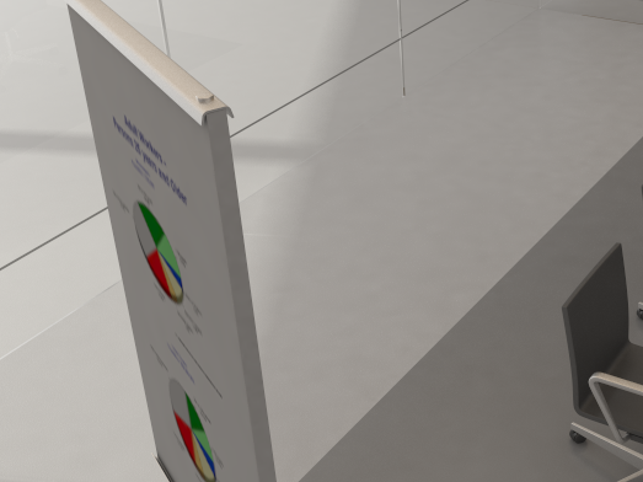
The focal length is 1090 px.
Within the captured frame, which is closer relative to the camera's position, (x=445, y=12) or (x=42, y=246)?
(x=42, y=246)

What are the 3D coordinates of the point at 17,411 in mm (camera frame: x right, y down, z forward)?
(-1151, 646, 4334)

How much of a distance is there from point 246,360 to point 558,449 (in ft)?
8.16

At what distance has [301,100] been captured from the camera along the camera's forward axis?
5846 millimetres

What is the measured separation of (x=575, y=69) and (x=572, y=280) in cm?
252

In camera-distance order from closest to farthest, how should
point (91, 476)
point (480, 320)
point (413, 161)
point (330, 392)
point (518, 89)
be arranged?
point (91, 476) < point (330, 392) < point (480, 320) < point (413, 161) < point (518, 89)

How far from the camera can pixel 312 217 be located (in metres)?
5.46

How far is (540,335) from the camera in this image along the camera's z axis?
4.42 meters

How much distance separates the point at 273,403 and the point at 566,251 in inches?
63.2

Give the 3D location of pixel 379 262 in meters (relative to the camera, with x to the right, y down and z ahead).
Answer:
(0.27, 0.10, 5.03)

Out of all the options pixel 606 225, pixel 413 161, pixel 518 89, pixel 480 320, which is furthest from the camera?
pixel 518 89

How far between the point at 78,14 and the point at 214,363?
0.64 meters

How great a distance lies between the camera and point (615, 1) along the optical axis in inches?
296

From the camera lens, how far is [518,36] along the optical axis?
24.4 feet

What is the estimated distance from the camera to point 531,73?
6.85m

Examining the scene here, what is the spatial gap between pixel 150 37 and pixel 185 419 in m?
3.07

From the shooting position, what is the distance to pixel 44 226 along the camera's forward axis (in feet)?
15.2

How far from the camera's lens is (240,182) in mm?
5602

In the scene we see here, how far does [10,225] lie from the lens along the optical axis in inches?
177

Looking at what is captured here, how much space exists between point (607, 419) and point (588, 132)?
123 inches

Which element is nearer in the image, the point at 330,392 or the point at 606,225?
the point at 330,392

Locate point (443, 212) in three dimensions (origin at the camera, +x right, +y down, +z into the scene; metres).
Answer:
(0.61, -0.14, 5.39)

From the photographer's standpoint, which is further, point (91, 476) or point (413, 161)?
point (413, 161)
